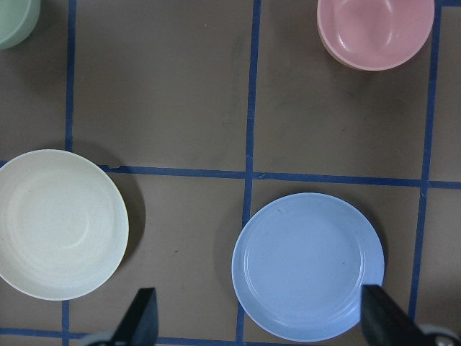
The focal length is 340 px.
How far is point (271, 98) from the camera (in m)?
0.450
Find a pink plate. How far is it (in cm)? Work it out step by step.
Pixel: (372, 35)
Edge pixels: (320, 35), (428, 35)
Apparent span = 428 - 320 = 108 px
True span ~ 12.9 cm
Distance from the camera = focal length * true span / apparent span = 340 * 12.9 / 108 = 40.6 cm
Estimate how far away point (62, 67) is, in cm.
45.1
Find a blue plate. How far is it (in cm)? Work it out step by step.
Pixel: (307, 251)
Edge pixels: (267, 330), (345, 202)
Apparent span = sqrt((345 - 267)**2 + (330 - 202)**2) = 150 px
True span ~ 20.3 cm
Distance from the camera = focal length * true span / apparent span = 340 * 20.3 / 150 = 46.0 cm
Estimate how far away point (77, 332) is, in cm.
47.7
